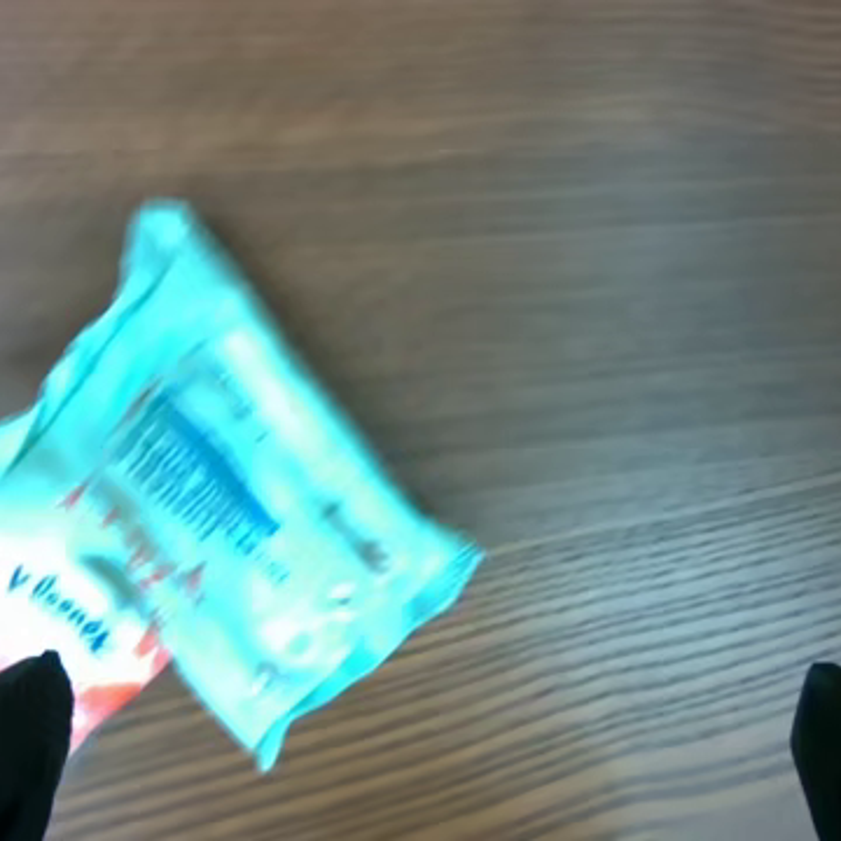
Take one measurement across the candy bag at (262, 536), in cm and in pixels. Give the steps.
Actual size ≈ 11.2 cm
Edges: (60, 362), (394, 650)
Apparent size = √((394 - 60)² + (650 - 362)²) = 441 px
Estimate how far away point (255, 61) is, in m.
0.181
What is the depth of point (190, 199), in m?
0.185
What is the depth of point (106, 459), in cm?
16.6
